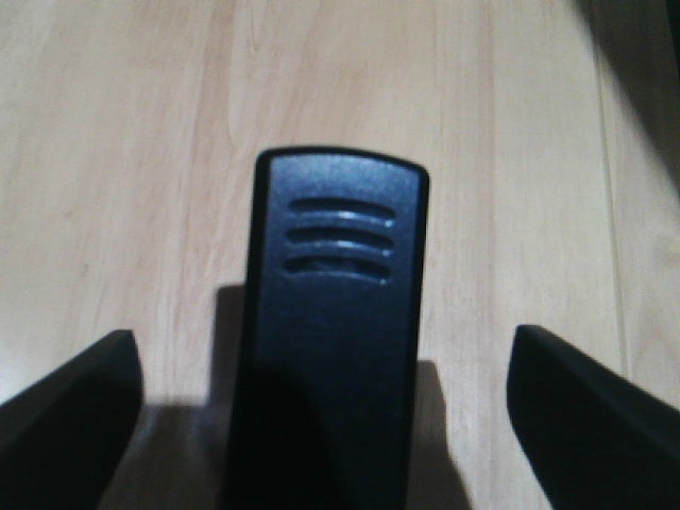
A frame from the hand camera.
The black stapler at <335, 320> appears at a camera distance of 0.086 m.
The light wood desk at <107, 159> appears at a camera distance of 0.185 m.
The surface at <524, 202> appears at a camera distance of 0.193 m.
